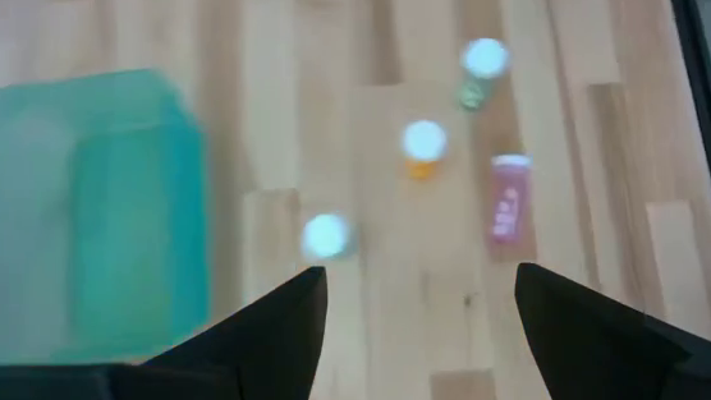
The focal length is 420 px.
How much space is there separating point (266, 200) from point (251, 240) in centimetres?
3.4

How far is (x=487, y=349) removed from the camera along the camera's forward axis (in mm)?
292

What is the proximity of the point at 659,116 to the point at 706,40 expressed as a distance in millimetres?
80

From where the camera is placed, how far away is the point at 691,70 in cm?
31.9

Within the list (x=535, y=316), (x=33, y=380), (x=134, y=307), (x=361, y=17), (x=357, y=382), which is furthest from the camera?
(x=361, y=17)

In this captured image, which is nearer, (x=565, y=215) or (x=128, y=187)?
(x=565, y=215)

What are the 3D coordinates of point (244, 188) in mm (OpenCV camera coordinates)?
(-87, -9, 332)

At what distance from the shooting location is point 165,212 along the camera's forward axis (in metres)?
0.33

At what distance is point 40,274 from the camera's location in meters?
0.33

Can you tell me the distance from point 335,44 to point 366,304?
0.21m

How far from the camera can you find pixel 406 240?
0.31 metres

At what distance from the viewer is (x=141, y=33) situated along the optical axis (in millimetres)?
370

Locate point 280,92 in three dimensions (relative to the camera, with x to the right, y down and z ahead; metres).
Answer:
(-0.061, -0.088, 0.347)

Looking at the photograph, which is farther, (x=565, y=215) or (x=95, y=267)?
(x=95, y=267)

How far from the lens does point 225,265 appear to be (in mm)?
321

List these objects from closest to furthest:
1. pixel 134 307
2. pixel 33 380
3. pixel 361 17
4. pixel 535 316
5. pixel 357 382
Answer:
pixel 33 380
pixel 535 316
pixel 357 382
pixel 134 307
pixel 361 17

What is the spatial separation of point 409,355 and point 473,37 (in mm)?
260

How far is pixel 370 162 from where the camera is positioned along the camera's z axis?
0.33 m

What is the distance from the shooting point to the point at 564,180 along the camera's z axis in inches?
12.25

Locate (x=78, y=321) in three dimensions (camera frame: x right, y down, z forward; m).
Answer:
(-0.209, 0.092, 0.321)

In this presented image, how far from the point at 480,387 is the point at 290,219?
18.7 centimetres

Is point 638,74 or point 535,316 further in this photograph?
point 638,74

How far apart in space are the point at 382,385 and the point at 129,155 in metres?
0.27
